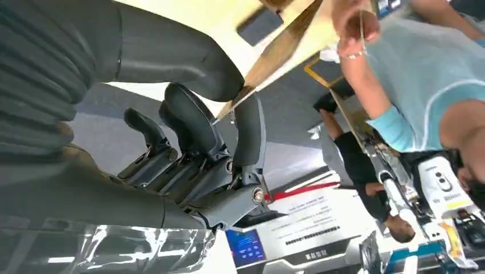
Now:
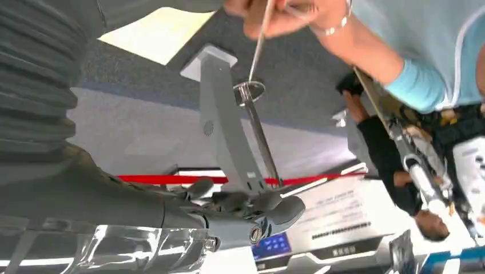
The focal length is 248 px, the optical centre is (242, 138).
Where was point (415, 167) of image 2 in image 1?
[388, 181]
